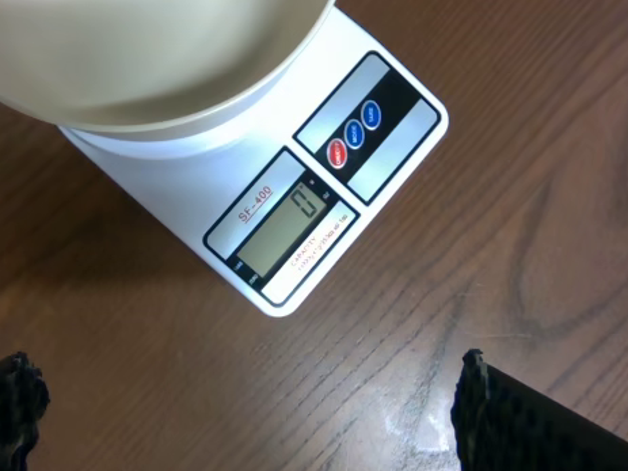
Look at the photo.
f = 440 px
For the white scale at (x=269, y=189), what's the left/right correction for the gripper? (in m)
right by 0.009 m

If we only count the gripper's forward direction, how far is the white scale from the fingertips?
A. 0.042 m
B. 0.079 m
C. 0.149 m
D. 0.283 m
C

